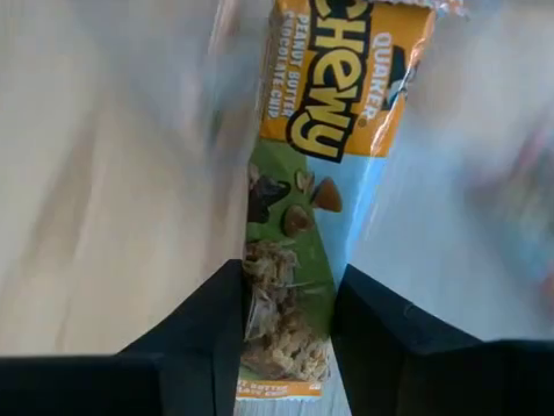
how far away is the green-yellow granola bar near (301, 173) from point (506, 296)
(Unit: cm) Roughly 27 cm
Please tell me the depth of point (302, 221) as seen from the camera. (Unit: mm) Roughly 85 mm
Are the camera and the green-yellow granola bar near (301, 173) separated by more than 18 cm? No
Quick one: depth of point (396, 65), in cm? Roughly 8 cm
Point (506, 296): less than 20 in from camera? Yes
